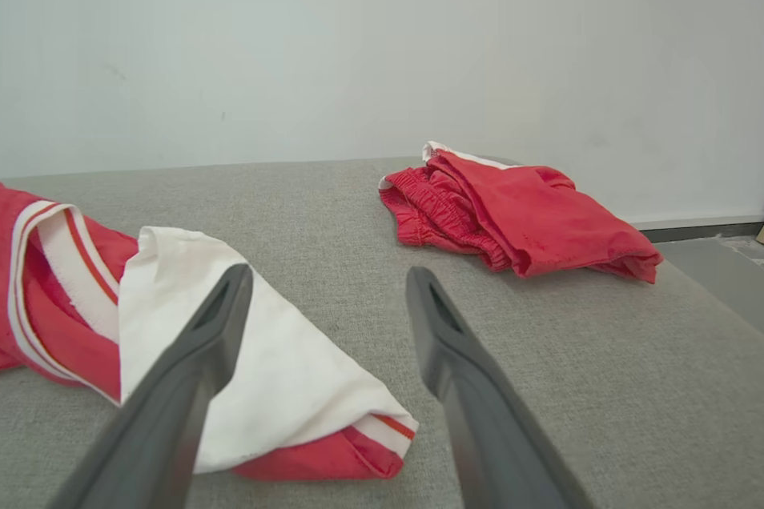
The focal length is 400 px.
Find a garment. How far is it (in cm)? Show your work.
Position in the image: (475, 206)
Edge pixels: (379, 188), (654, 248)
Size in the image = sqrt((654 - 379)^2 + (248 - 188)^2) = 281 px
Physical size: about 20.2 cm
Depth = focal length * physical size / size in the image = 400 * 20.2 / 281 = 28.8 cm
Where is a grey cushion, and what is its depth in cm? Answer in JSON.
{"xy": [692, 422], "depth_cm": 18.1}
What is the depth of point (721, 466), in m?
0.163
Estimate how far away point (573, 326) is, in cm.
22.9
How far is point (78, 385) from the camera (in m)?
0.189
